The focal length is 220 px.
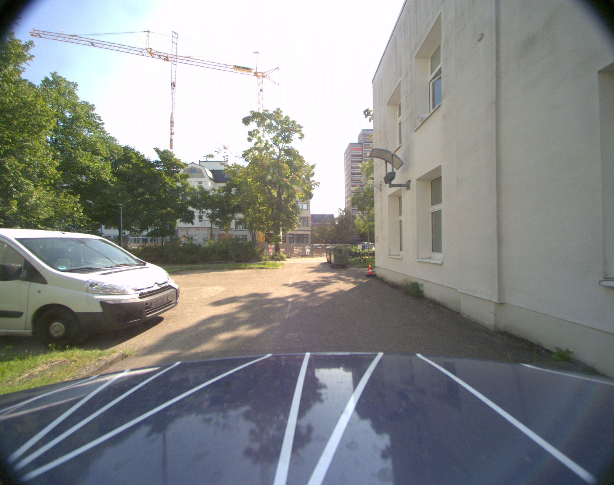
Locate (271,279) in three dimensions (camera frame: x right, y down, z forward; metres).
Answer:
(-1.70, 1.62, 10.03)

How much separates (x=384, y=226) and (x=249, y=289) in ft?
18.5

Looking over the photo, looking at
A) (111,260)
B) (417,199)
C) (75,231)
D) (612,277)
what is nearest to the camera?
(612,277)

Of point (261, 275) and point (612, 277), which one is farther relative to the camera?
point (261, 275)

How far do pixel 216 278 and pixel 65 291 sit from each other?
24.7 feet

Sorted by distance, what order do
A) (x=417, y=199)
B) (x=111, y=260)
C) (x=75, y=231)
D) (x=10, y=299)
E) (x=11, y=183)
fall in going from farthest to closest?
(x=75, y=231), (x=11, y=183), (x=417, y=199), (x=111, y=260), (x=10, y=299)

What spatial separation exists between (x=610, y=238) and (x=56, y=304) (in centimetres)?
691

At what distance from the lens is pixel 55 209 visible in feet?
34.8

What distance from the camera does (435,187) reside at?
5845 millimetres

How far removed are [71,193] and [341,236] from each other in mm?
52214

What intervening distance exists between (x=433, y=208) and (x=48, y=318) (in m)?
8.24

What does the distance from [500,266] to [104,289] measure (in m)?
6.32

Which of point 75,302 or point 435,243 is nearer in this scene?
point 75,302

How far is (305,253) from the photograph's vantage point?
1209 inches

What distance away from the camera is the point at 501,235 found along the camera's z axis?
10.9 ft

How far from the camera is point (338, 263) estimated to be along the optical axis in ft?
42.7

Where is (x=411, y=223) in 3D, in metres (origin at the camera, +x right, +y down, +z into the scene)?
(2.98, -0.61, 6.19)

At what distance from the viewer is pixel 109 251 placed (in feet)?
15.8

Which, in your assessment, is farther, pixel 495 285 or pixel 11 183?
pixel 11 183

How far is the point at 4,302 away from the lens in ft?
10.2

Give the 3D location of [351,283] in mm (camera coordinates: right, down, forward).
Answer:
(1950, 1705, 9635)

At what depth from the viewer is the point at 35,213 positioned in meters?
8.95

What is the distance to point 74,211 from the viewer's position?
37.1ft
